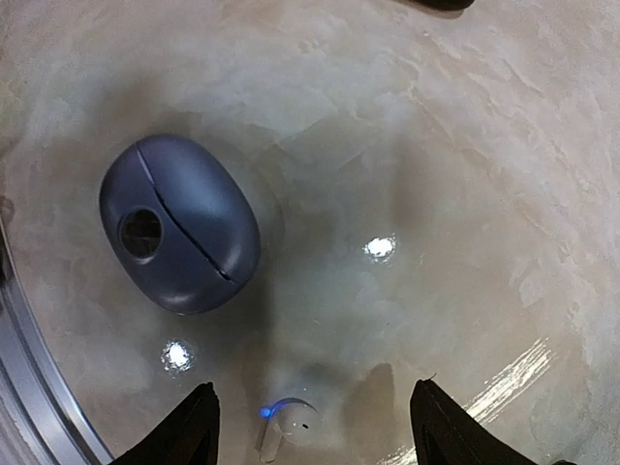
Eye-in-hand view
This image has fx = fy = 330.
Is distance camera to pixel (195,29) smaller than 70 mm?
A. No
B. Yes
A
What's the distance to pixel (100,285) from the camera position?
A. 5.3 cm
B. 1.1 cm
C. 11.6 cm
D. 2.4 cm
C
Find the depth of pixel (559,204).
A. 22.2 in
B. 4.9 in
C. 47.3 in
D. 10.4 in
B
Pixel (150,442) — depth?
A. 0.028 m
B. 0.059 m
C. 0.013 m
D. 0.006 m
B
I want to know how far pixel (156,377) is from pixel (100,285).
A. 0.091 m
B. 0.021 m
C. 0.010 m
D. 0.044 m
D
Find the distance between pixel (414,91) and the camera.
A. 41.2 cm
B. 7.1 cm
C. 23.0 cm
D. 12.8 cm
D
